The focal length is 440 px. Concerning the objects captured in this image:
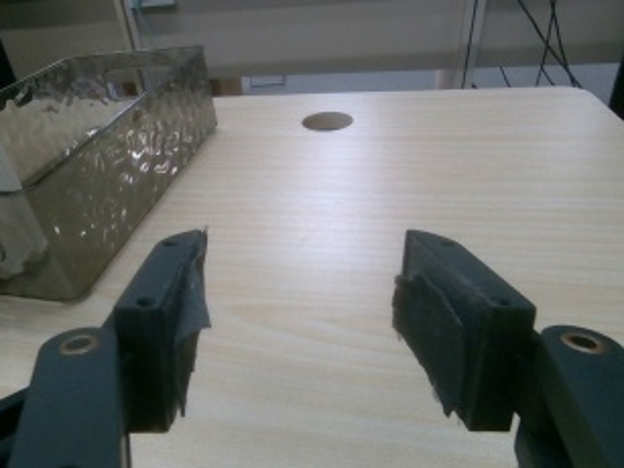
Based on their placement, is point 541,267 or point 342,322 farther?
point 541,267

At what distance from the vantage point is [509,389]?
0.077 metres

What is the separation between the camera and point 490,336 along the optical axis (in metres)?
0.074

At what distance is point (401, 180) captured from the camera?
34.0cm

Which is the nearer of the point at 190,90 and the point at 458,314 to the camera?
the point at 458,314

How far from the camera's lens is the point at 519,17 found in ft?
4.868

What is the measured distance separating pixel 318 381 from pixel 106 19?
71.80 inches

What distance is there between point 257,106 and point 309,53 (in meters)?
1.263

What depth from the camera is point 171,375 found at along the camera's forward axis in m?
0.073

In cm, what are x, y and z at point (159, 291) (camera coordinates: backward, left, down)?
(-7.4, 2.6, 1.0)

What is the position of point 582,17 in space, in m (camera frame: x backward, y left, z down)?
(-1.469, -0.834, -0.674)

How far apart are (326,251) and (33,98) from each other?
0.311 metres

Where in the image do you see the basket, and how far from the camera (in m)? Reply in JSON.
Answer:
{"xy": [108, 143], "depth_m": 0.257}

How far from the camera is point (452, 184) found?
334 millimetres

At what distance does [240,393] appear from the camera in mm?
194

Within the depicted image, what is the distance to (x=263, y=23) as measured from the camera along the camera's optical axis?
1580 millimetres

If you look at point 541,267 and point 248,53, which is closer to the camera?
point 541,267

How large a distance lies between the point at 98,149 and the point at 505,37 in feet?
5.257
